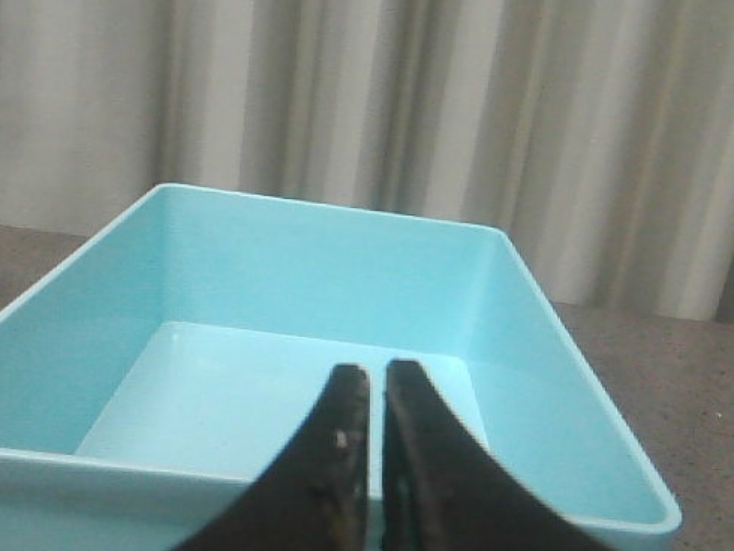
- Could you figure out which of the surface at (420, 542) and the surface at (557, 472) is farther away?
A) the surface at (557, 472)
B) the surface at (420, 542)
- A
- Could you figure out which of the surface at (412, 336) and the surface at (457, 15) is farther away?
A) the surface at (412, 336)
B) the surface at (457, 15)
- B
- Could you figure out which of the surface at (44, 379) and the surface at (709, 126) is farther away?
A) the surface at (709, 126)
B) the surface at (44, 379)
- A
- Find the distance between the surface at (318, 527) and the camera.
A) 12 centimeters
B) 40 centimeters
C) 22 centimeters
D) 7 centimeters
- D
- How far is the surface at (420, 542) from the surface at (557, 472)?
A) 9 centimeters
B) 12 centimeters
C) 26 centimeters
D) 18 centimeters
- C
